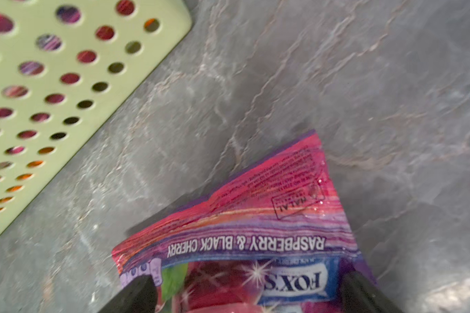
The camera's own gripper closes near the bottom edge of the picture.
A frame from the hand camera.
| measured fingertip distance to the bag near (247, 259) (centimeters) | 1.4 |
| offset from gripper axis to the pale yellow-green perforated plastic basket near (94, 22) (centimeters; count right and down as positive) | (-6.9, -9.4) |
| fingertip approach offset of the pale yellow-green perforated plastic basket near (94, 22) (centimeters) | 5.3 |
